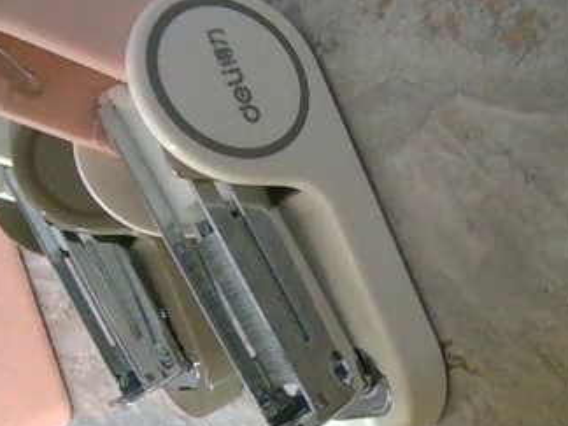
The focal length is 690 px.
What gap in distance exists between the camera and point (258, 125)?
85mm

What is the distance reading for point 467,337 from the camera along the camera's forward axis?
0.281 ft

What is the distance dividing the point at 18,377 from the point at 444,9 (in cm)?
20.9

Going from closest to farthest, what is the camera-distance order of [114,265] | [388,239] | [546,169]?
1. [546,169]
2. [388,239]
3. [114,265]

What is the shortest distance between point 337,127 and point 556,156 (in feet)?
0.103

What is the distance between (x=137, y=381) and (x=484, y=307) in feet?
0.273

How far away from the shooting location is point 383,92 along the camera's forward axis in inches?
3.37

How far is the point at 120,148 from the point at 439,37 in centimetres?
4.6

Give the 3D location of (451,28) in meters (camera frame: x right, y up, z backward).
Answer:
(0.018, 0.020, -0.075)

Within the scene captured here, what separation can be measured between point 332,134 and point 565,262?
0.035 meters

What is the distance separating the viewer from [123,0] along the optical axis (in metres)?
0.084

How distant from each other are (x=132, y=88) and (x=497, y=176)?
42 millimetres

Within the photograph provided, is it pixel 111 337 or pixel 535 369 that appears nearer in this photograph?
pixel 535 369

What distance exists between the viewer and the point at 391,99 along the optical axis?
85 mm

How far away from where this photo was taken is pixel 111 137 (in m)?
0.098

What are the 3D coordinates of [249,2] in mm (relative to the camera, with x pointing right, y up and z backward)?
(-4, 27, -90)

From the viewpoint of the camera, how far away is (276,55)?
0.089 meters

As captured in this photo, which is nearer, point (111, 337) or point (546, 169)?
point (546, 169)

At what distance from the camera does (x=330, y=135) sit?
9.0 centimetres

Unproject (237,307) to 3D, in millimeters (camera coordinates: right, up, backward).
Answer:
(-6, -13, -97)

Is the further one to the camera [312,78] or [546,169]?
[312,78]

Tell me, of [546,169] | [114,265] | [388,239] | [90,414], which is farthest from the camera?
[90,414]

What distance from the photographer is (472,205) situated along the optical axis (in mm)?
79
